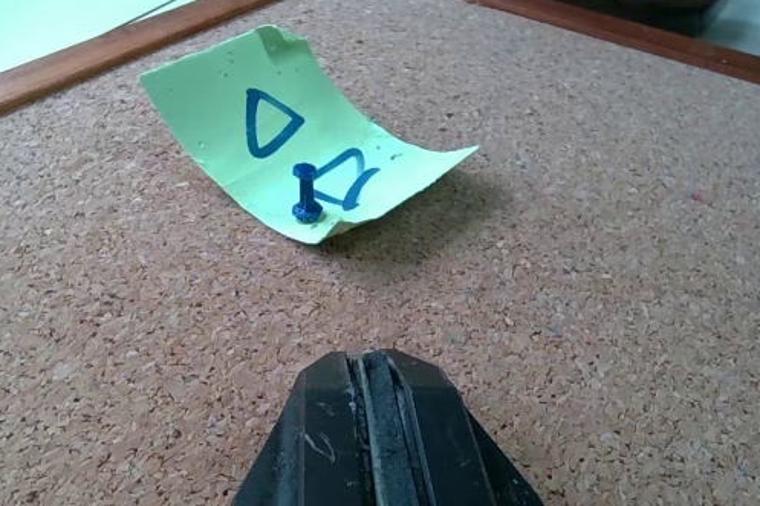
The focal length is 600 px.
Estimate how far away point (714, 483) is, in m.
0.10
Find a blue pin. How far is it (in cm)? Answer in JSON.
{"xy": [305, 197], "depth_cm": 14.2}
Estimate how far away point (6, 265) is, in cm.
13.1
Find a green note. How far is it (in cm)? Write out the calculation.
Location: (292, 145)
Endpoints: (173, 61), (399, 204)
Size in the image = sqrt((399 - 173)**2 + (204 - 61)**2) = 267 px
Actual size ~ 6.9 cm
Distance = focal length * actual size / size in the image = 600 * 6.9 / 267 = 15.5 cm
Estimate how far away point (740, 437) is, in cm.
10.7
